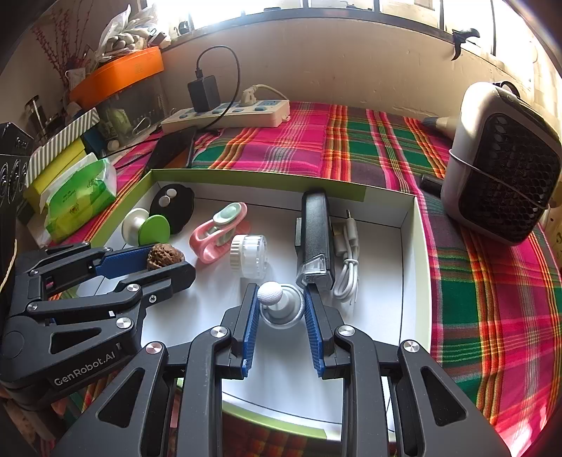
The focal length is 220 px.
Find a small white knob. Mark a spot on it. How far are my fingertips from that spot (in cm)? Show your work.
Where the fingertips would meet: at (281, 295), depth: about 12.9 cm
Small white knob: at (270, 292), depth: about 9.8 cm
Forward = object depth - fingertip depth = 9.8 - 12.9 = -3.1 cm
Right of the fingertips: about -0.5 cm
Down from the fingertips: about -1.0 cm
Straight-line distance = sqrt(forward^2 + right^2 + down^2) = sqrt((-3.1)^2 + (-0.5)^2 + (-1.0)^2) = 3.3 cm
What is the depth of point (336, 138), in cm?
26.2
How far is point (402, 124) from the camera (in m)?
0.296
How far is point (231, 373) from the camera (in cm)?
6.5
